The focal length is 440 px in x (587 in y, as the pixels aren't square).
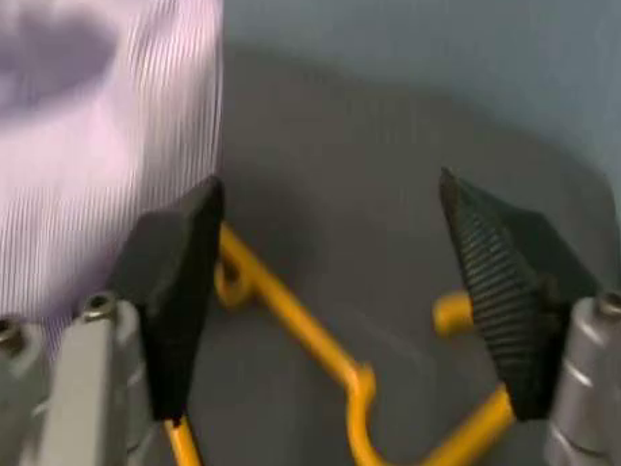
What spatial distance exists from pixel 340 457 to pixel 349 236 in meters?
0.12

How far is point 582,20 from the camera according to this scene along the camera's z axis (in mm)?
352

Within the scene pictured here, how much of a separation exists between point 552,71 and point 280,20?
0.25 metres

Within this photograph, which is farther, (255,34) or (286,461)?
(255,34)

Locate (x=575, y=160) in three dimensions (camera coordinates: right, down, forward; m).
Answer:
(0.238, -0.049, 0.398)

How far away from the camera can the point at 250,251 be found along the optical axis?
31.6 centimetres

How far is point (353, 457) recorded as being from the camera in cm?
25.8

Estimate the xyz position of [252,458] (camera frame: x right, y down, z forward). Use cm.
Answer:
(-3.4, 9.7, 25.6)

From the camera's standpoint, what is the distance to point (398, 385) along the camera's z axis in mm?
277

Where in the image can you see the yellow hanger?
(301, 329)

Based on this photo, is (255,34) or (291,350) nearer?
(291,350)

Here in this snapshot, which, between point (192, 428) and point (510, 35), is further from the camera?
point (510, 35)

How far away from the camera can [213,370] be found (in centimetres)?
27.7

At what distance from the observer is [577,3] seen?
13.59 inches

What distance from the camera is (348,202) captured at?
1.134 ft

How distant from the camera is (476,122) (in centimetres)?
41.7

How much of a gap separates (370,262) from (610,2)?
0.789 feet

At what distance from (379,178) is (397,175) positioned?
0.02 meters
